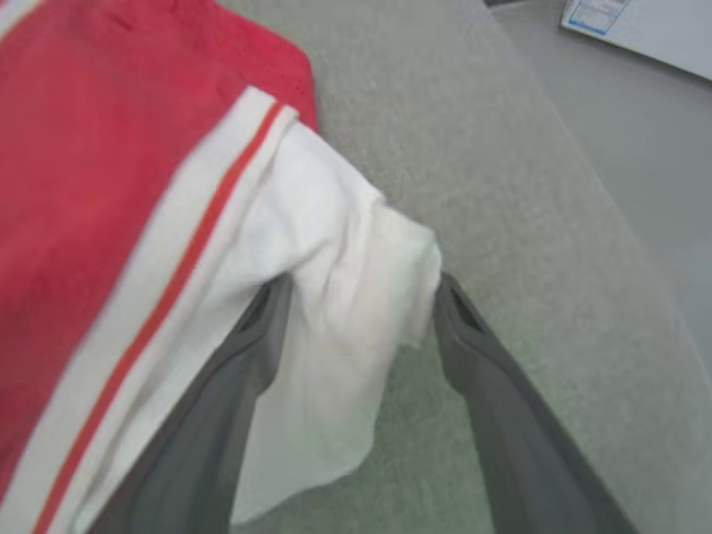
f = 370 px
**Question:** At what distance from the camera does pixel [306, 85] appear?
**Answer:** 15.3 cm

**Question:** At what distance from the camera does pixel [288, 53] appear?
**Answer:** 15.6 cm

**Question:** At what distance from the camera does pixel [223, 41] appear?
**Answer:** 15.4 cm

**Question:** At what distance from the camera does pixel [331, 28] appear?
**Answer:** 16.5 cm

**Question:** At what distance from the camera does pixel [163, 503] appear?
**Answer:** 5.4 cm

